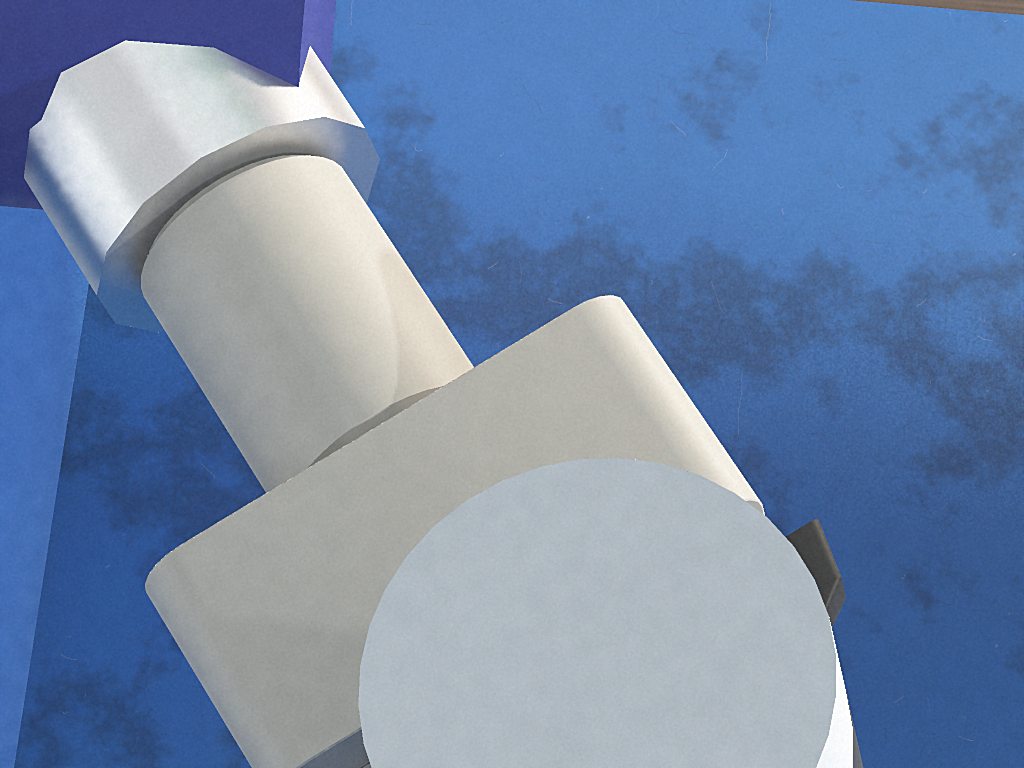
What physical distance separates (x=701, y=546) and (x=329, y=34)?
314 mm

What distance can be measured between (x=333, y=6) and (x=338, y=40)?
3.417 feet

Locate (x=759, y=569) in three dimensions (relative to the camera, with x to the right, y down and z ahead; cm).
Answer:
(4.5, 3.4, 79.4)

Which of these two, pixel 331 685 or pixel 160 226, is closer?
pixel 331 685

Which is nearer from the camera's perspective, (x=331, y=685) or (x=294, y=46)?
(x=331, y=685)

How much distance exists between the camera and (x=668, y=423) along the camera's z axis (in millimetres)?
948

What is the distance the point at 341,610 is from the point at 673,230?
1.147 metres

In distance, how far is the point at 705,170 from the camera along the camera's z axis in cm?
209.1

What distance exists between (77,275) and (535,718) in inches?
49.15

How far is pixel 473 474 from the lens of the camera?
94.9 cm

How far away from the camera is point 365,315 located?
38.26 inches

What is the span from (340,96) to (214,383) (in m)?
0.077

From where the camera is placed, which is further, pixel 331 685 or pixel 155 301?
pixel 155 301

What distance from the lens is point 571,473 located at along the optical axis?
80.7 centimetres

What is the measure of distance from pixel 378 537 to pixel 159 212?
99mm

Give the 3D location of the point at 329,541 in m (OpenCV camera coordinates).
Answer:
(-0.040, 0.034, 0.948)

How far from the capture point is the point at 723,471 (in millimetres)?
944

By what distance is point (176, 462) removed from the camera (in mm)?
2016

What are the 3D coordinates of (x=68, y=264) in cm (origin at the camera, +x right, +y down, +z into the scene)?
(-20.3, -5.5, 198.0)

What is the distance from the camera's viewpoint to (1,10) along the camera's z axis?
0.996 meters

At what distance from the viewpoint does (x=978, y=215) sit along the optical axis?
6.829ft
